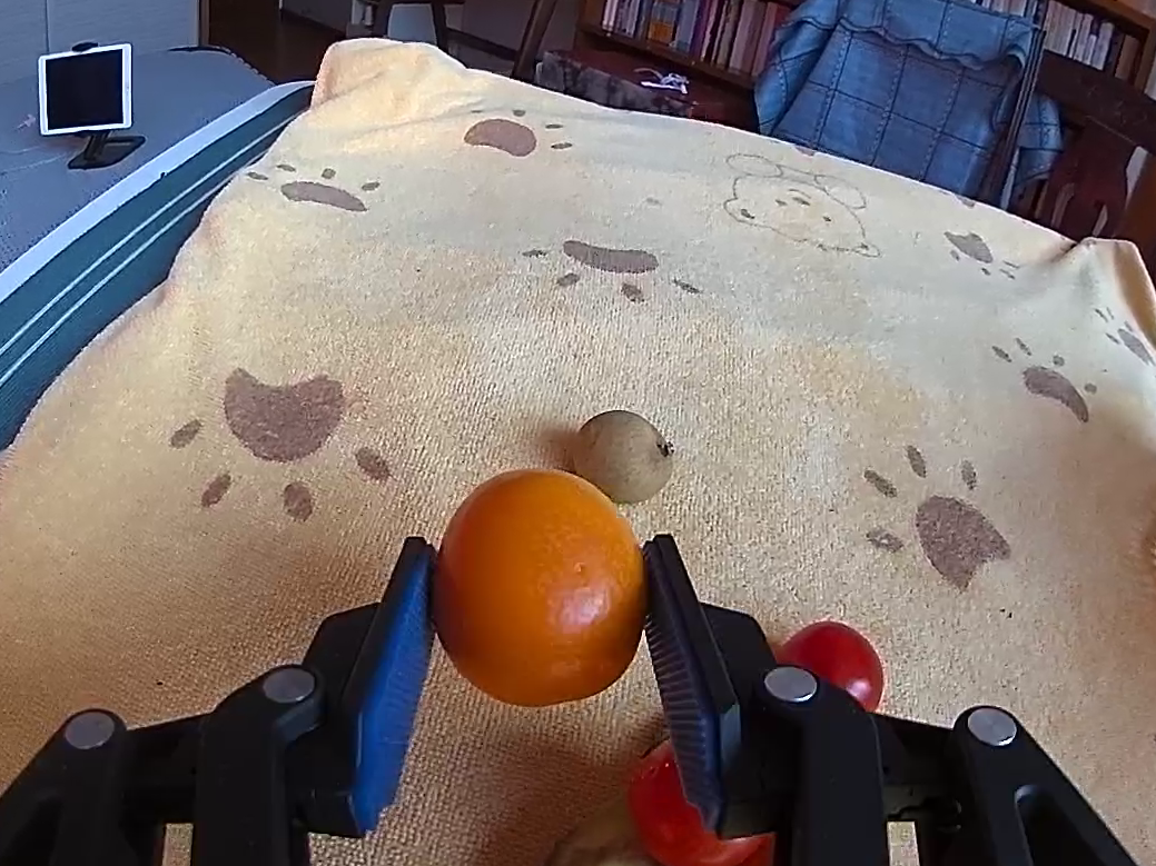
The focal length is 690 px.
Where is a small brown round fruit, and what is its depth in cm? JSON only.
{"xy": [622, 456], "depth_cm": 18.7}
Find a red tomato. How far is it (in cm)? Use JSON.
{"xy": [671, 828], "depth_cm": 9.8}
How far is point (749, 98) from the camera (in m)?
1.54
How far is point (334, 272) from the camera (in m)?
0.26
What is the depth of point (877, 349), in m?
0.27
